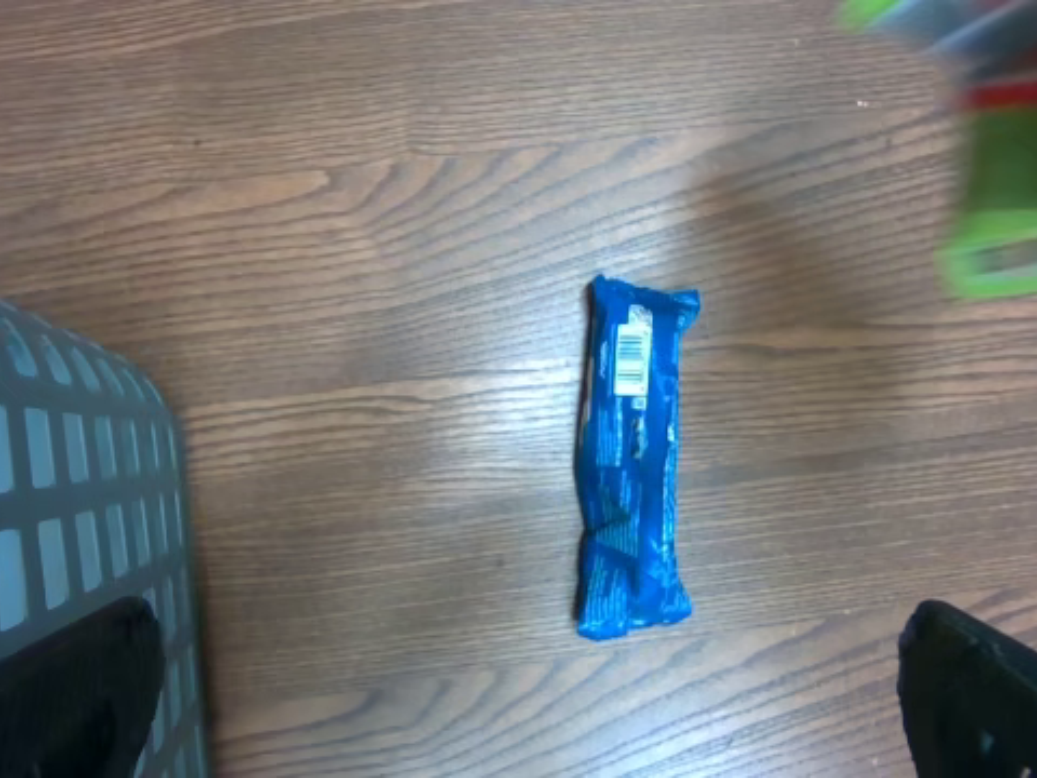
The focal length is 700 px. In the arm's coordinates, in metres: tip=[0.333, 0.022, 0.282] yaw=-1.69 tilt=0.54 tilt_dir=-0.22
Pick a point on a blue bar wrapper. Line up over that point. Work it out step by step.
Blue bar wrapper: pixel (631, 595)
Spot straight below the gripper: (486, 495)
Error right in the image ≈ 0.077 m
Error up in the image ≈ -0.050 m
Image right, in the arm's axes = (cos(yaw), sin(yaw)) = (cos(-1.69), sin(-1.69)) = (-0.119, -0.993)
Image up, in the arm's axes = (-sin(yaw), cos(yaw)) = (0.993, -0.119)
Move = error right × image right + error up × image up = 0.077 × (-0.119, -0.993) + (-0.050) × (0.993, -0.119) = (-0.059, -0.071) m
Target = tip + move = (0.333, 0.022) + (-0.059, -0.071) = (0.274, -0.049) m
Distance to move = √((-0.059)² + (-0.071)²) = 0.092 m
Lined up before the move (within 0.02 m)? 0.092 ≥ 0.02, so no
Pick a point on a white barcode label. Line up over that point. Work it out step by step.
White barcode label: pixel (631, 333)
Spot straight below the gripper: (486, 495)
Error right in the image ≈ 0.074 m
Error up in the image ≈ 0.086 m
Image right, in the arm's axes = (cos(yaw), sin(yaw)) = (cos(-1.69), sin(-1.69)) = (-0.119, -0.993)
Image up, in the arm's axes = (-sin(yaw), cos(yaw)) = (0.993, -0.119)
Move = error right × image right + error up × image up = 0.074 × (-0.119, -0.993) + 0.086 × (0.993, -0.119) = (0.077, -0.084) m
Target = tip + move = (0.333, 0.022) + (0.077, -0.084) = (0.410, -0.062) m
Distance to move = √(0.077² + (-0.084)²) = 0.114 m
Lined up before the move (within 0.02 m)? 0.114 ≥ 0.02, so no
